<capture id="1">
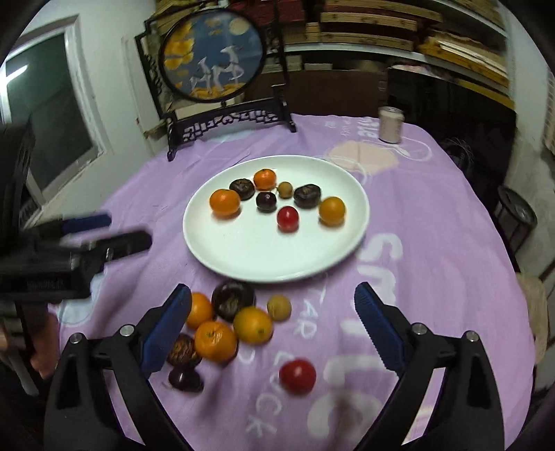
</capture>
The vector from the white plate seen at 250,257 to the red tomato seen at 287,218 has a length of 6.7 centimetres.
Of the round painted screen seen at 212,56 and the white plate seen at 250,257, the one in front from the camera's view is the white plate.
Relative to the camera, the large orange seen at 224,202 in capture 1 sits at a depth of 28.9 centimetres.
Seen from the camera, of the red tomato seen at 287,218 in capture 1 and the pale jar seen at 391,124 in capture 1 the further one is the pale jar.
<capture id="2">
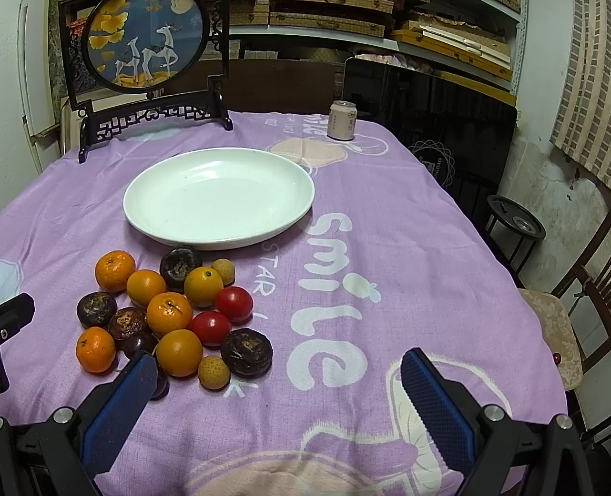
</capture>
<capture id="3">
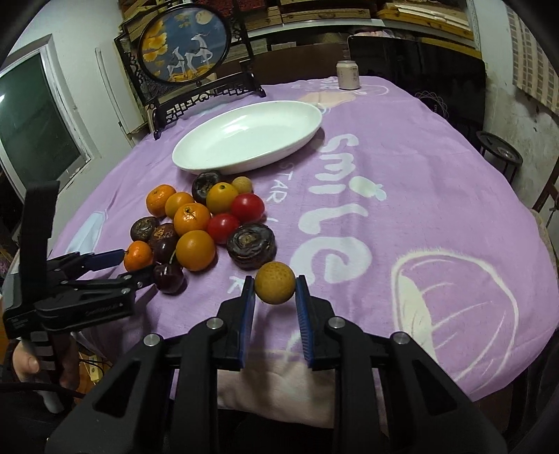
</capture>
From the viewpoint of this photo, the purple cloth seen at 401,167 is 22.1 centimetres away.
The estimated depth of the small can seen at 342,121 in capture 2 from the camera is 63.2 centimetres.
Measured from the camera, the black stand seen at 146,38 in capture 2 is 47.1 centimetres away.
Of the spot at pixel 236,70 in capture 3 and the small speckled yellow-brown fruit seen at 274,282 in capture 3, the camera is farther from the spot at pixel 236,70 in capture 3.
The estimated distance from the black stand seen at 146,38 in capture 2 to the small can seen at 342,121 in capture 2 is 50.8 centimetres.
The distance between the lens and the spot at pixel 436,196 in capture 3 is 17.9 centimetres.
